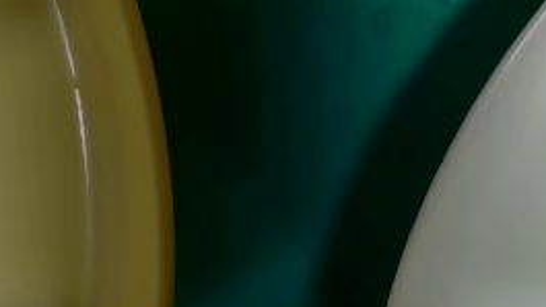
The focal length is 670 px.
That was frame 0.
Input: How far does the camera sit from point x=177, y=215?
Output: 9.5 cm
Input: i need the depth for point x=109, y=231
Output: 9.2 cm
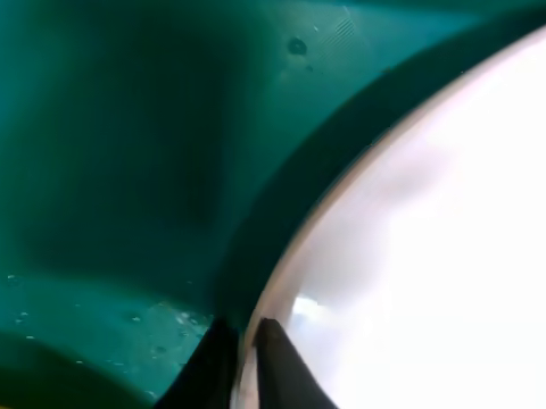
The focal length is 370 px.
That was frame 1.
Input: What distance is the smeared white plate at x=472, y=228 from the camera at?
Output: 9.7 cm
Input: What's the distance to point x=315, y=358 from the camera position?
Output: 10.6 cm
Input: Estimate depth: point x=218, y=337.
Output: 8.0 cm
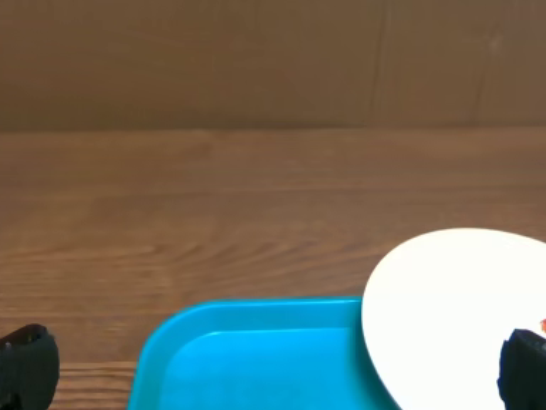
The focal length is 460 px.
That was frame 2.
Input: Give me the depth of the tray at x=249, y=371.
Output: 28.9 cm
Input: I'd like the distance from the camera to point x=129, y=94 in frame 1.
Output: 7.4 cm
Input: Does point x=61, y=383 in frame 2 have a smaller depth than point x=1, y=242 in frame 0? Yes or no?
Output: no
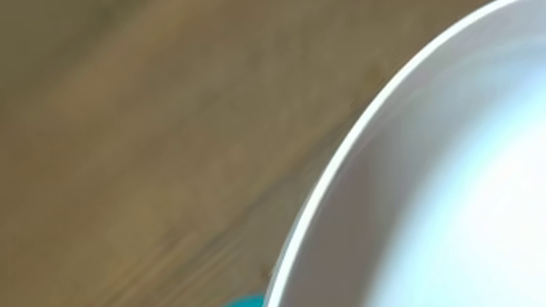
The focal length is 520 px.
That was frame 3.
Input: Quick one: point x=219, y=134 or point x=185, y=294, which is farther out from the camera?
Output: point x=219, y=134
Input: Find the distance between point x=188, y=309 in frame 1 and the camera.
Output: 9.6 cm
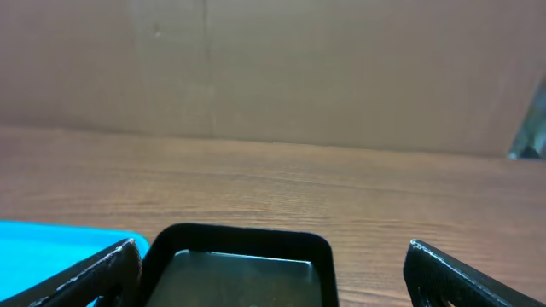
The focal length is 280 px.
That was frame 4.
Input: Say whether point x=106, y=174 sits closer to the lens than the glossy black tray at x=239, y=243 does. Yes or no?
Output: no
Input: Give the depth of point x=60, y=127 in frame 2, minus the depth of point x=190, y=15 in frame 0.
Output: 51.2 cm
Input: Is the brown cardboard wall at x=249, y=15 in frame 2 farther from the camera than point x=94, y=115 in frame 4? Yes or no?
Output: no
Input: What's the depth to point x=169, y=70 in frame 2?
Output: 55.9 cm
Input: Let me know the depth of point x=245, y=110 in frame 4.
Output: 61.3 cm
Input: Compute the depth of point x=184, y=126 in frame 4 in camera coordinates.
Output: 64.2 cm
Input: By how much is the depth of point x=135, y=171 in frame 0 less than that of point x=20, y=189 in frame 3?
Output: 37.3 cm
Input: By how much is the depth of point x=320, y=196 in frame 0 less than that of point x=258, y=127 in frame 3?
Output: 29.2 cm
